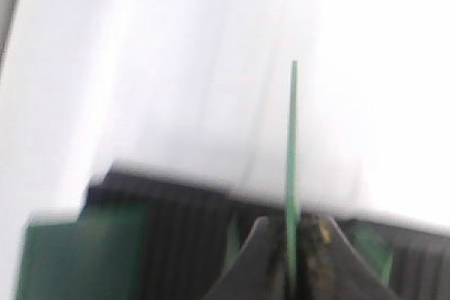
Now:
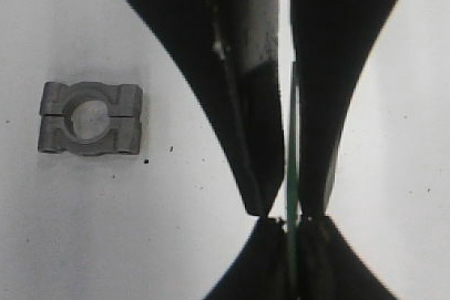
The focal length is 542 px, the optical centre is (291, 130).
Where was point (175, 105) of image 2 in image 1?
out of view
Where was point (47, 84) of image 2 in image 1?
out of view
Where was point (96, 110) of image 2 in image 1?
out of view
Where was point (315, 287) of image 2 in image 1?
on the gripper
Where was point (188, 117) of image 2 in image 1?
out of view
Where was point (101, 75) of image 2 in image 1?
out of view
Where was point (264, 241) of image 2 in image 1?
on the gripper
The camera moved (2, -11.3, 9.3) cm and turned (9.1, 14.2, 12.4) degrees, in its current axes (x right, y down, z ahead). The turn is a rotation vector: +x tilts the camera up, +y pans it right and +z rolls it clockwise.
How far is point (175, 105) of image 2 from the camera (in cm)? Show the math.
Same point in image 1: out of view, so can't triangulate
Estimated depth ≈ 30.4 cm
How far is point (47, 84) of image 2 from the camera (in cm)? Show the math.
Same point in image 1: out of view, so can't triangulate
Estimated depth ≈ 30.0 cm
